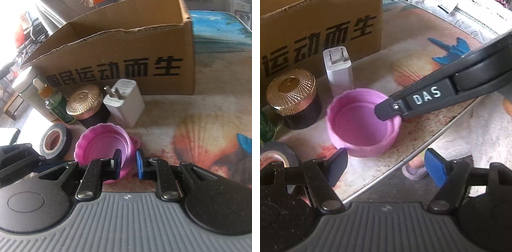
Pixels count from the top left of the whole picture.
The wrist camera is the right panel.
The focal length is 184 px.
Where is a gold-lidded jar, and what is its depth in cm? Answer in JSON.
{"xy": [293, 96], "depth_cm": 16.7}
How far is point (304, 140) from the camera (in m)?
0.188
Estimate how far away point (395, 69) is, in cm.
26.6
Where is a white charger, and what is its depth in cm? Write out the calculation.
Location: (338, 68)
Opposite edges: (327, 74), (352, 68)
Apparent span = √((352 − 327)² + (74 − 68)²) = 26 px
Actual span ≈ 2.8 cm
Distance from the camera = focal length × actual span ÷ apparent span = 184 × 2.8 ÷ 26 = 19.8 cm
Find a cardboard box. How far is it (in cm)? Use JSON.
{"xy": [286, 32], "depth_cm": 16.6}
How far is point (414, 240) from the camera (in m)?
0.043
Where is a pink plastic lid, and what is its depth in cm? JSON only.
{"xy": [363, 124], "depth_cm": 18.4}
